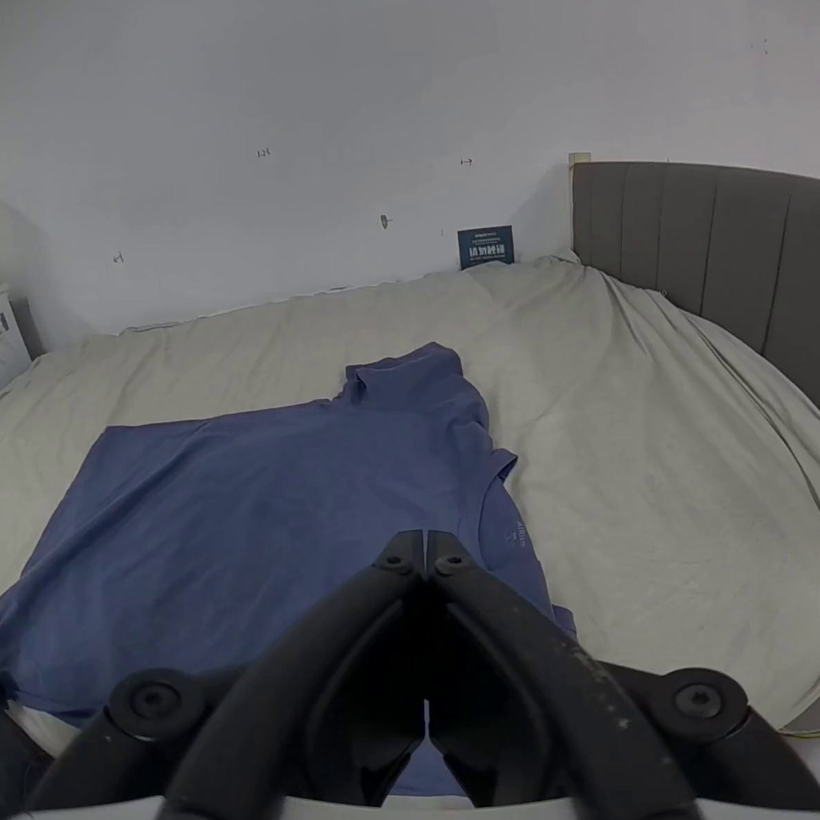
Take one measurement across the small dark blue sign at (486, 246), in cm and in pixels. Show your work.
Actual size ≈ 17.3 cm
Edge pixels: (459, 249), (513, 244)
Apparent size = √((513 − 459)² + (249 − 244)²) = 54 px
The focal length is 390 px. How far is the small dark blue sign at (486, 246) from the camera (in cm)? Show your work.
Depth = focal length × actual size ÷ apparent size = 390 × 17.3 ÷ 54 = 124.9 cm
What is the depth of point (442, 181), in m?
1.107
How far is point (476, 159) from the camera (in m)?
1.084
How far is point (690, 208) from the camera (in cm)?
55.2
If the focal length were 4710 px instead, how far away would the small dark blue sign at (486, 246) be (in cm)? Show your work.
Depth = focal length × actual size ÷ apparent size = 4710 × 17.3 ÷ 54 = 1508.9 cm
